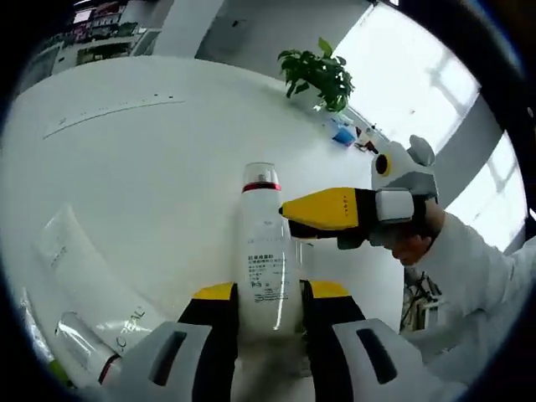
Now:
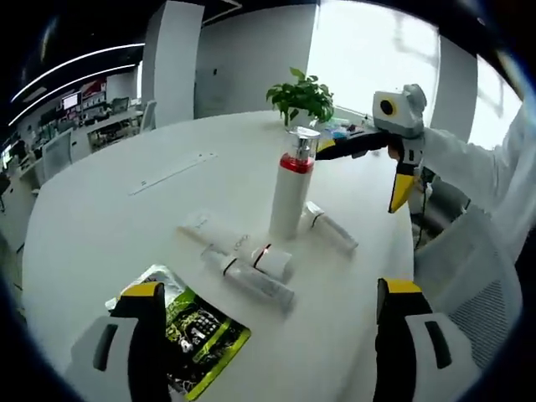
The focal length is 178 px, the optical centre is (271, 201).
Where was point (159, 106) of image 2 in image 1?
[163, 40]
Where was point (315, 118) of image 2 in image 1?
[323, 103]
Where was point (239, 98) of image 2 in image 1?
[248, 57]
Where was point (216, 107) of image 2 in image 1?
[220, 59]
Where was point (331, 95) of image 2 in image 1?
[350, 86]
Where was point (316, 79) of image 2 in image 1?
[343, 63]
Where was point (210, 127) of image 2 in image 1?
[199, 69]
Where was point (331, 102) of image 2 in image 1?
[348, 95]
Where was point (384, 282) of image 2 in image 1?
on the gripper
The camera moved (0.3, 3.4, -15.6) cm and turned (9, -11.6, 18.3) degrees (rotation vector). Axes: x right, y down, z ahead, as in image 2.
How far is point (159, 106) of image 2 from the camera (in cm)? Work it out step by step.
Same point in image 1: (163, 40)
Lens distortion: too large to triangulate
Depth by eye: about 198.7 cm
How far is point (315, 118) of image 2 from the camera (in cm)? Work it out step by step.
Same point in image 1: (323, 103)
Lens distortion: too large to triangulate
Depth by eye: about 84.0 cm
